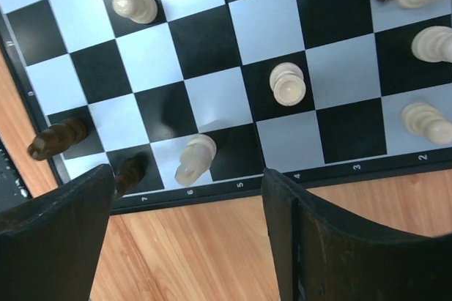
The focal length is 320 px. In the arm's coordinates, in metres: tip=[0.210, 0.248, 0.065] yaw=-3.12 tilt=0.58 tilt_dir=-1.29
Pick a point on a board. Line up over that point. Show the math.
Board: pixel (162, 81)
Spot straight below the gripper: (190, 165)
Offset right in the image ≈ -0.021 m
Offset up in the image ≈ 0.037 m
Image right, in the arm's axes = (cos(yaw), sin(yaw)) = (cos(-3.12), sin(-3.12)) = (-1.000, -0.022)
Image up, in the arm's axes = (-sin(yaw), cos(yaw)) = (0.022, -1.000)
Move = offset right × image right + offset up × image up = -0.021 × (-1.000, -0.022) + 0.037 × (0.022, -1.000) = (0.022, -0.037) m
Goal = tip + move = (0.210, 0.248) + (0.022, -0.037) = (0.232, 0.211) m
Length of the move = √(0.022² + (-0.037)²) = 0.043 m
Lined up before the move (within 0.02 m)? 0.043 ≥ 0.02, so no
